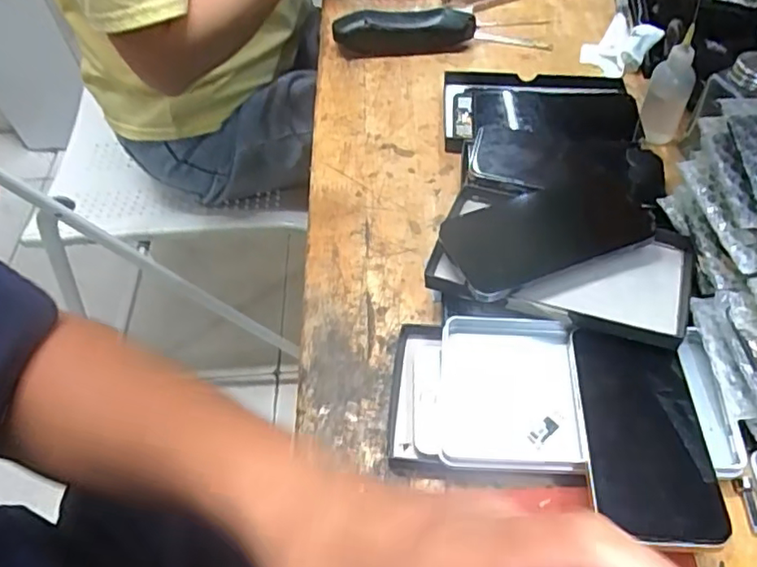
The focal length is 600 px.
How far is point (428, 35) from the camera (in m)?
0.624
